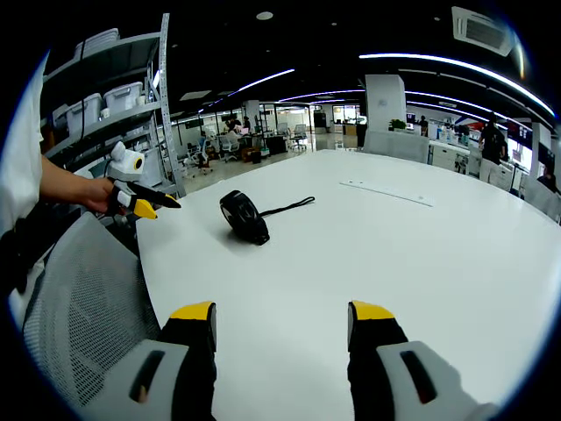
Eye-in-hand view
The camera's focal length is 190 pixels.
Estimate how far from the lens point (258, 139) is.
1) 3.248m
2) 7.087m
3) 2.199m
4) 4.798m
4
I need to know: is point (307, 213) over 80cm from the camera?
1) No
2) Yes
1
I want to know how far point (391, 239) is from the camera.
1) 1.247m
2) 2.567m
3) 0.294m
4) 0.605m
3
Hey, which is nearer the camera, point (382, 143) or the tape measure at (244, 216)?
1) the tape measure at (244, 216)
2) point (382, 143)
1
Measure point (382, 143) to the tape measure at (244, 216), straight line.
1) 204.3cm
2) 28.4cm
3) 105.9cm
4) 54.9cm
3
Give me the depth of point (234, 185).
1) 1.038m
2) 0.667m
2
